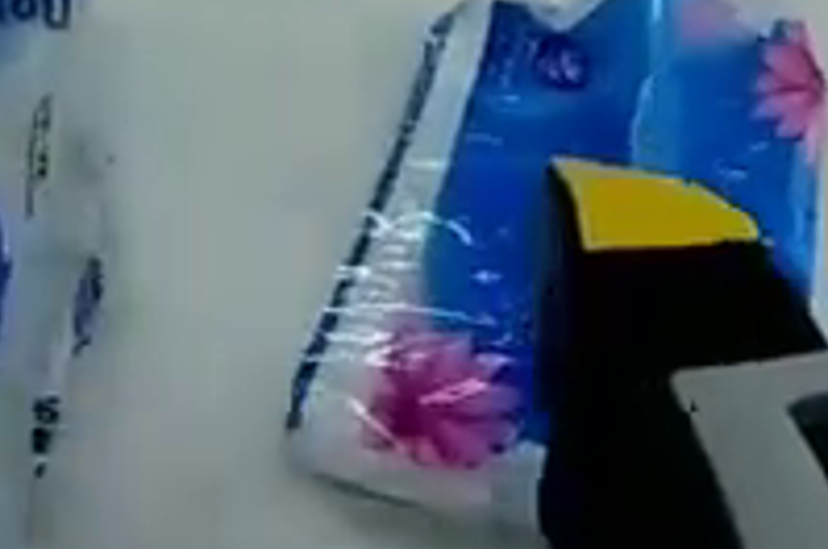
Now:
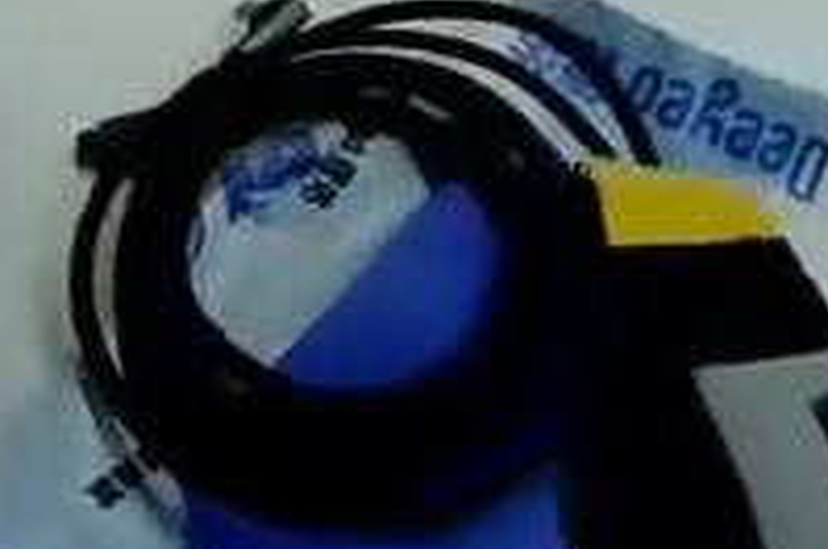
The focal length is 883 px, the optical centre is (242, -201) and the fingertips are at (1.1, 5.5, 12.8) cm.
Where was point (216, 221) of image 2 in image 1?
out of view
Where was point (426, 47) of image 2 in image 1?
out of view
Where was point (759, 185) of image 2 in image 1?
[24, 32]
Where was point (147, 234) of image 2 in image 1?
out of view
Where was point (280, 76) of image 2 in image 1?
out of view
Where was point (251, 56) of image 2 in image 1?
out of view
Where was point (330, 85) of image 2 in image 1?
out of view
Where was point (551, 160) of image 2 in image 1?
out of view
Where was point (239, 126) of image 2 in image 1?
out of view
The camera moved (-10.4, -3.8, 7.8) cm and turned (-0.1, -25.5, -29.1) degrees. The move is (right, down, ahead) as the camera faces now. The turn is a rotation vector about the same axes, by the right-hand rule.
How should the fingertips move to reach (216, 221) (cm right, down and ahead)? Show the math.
In image 1: out of view, so can't triangulate
Depth by eye ≈ 17.3 cm
Right of the camera ≈ -0.6 cm
Down from the camera ≈ 9.0 cm
Offset = (right, down, depth) - fingertips = (-0.6, 9.0, 17.3) - (1.1, 5.5, 12.8) = (-1.7, 3.5, 4.5) cm
Would the fingertips close on that exact spot? no
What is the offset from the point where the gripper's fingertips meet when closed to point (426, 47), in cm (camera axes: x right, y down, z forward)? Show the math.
In image 1: out of view, so can't triangulate
Depth by eye ≈ 19.4 cm
Right of the camera ≈ 4.2 cm
Down from the camera ≈ 5.7 cm
Offset = (right, down, depth) - fingertips = (4.2, 5.7, 19.4) - (1.1, 5.5, 12.8) = (3.1, 0.2, 6.6) cm
Would the fingertips close on that exact spot? no
